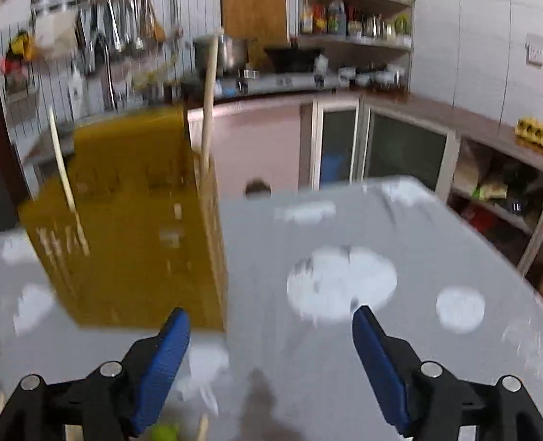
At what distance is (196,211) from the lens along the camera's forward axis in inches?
6.95

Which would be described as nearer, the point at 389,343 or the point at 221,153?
the point at 389,343

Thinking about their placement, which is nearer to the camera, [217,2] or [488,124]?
[488,124]

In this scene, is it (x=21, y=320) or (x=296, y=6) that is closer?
(x=21, y=320)

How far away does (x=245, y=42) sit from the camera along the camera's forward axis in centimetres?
113.6

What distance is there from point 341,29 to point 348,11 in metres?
0.149

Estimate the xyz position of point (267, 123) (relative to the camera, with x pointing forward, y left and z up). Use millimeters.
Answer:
(1250, 18, 422)

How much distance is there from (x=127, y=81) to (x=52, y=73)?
40.1cm

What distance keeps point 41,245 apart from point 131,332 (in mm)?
108

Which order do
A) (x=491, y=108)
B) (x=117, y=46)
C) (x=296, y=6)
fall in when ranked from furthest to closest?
(x=296, y=6) → (x=491, y=108) → (x=117, y=46)

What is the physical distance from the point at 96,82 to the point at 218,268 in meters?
1.410

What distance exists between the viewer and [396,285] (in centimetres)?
27.2

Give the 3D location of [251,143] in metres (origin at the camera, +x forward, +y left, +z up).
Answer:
(1.252, 0.087, 0.330)

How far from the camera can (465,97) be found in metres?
1.383

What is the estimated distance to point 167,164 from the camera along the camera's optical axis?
0.773 feet

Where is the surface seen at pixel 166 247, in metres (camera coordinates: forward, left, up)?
(0.189, 0.069, -0.018)

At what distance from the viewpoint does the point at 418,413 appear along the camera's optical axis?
0.175ft

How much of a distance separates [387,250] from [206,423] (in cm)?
25.6

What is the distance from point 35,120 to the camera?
105.3 centimetres

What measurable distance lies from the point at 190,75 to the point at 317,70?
65.7 cm

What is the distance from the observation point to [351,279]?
283mm

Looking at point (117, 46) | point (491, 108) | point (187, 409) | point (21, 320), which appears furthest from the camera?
point (491, 108)

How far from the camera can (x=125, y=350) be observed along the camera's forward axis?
8.33 inches
